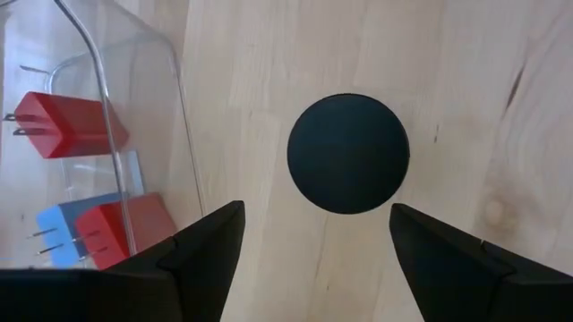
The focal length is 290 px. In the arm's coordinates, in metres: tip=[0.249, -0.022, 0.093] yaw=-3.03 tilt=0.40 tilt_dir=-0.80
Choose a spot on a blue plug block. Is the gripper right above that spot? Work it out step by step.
Blue plug block: pixel (56, 218)
Spot straight below the gripper: (318, 211)
Offset right in the image ≈ -0.199 m
Offset up in the image ≈ -0.022 m
Image right, in the arm's axes = (cos(yaw), sin(yaw)) = (cos(-3.03), sin(-3.03)) = (-0.994, -0.111)
Image up, in the arm's axes = (-sin(yaw), cos(yaw)) = (0.111, -0.994)
Move = offset right * image right + offset up * image up = -0.199 * (-0.994, -0.111) + (-0.022) * (0.111, -0.994) = (0.195, 0.044) m
Target = tip + move = (0.249, -0.022) + (0.195, 0.044) = (0.444, 0.022) m
Distance to move = sqrt(0.195^2 + 0.044^2) = 0.200 m
Lined up (within 0.02 m)? 0.200 >= 0.02, so no
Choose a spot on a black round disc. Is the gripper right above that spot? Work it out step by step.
Black round disc: pixel (349, 148)
Spot straight below the gripper: (318, 211)
Offset right in the image ≈ 0.012 m
Offset up in the image ≈ 0.025 m
Image right, in the arm's axes = (cos(yaw), sin(yaw)) = (cos(-3.03), sin(-3.03)) = (-0.994, -0.111)
Image up, in the arm's axes = (-sin(yaw), cos(yaw)) = (0.111, -0.994)
Move = offset right * image right + offset up * image up = 0.012 * (-0.994, -0.111) + 0.025 * (0.111, -0.994) = (-0.009, -0.026) m
Target = tip + move = (0.249, -0.022) + (-0.009, -0.026) = (0.240, -0.048) m
Distance to move = sqrt((-0.009)^2 + (-0.026)^2) = 0.028 m
Lined up (within 0.02 m)? 0.028 >= 0.02, so no
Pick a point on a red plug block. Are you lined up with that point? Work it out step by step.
Red plug block: pixel (60, 121)
Spot straight below the gripper: (318, 211)
Offset right in the image ≈ -0.196 m
Offset up in the image ≈ 0.048 m
Image right, in the arm's axes = (cos(yaw), sin(yaw)) = (cos(-3.03), sin(-3.03)) = (-0.994, -0.111)
Image up, in the arm's axes = (-sin(yaw), cos(yaw)) = (0.111, -0.994)
Move = offset right * image right + offset up * image up = -0.196 * (-0.994, -0.111) + 0.048 * (0.111, -0.994) = (0.200, -0.026) m
Target = tip + move = (0.249, -0.022) + (0.200, -0.026) = (0.449, -0.048) m
Distance to move = sqrt(0.200^2 + (-0.026)^2) = 0.202 m
Lined up (within 0.02 m)? 0.202 >= 0.02, so no
